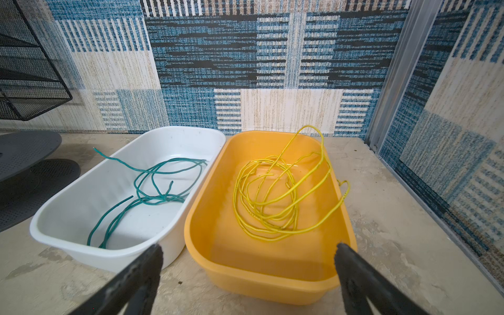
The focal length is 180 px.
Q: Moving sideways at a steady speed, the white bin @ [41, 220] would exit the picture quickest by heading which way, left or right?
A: left
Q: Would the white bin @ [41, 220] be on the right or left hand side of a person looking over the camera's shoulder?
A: left
